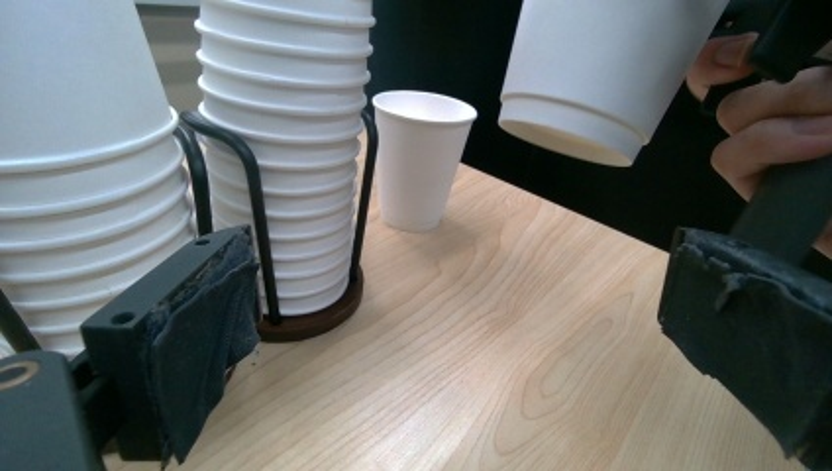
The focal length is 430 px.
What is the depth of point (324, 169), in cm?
22.7
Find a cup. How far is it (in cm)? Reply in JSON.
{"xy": [422, 120], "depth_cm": 32.7}
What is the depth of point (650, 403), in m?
0.259
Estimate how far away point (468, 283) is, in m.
0.340
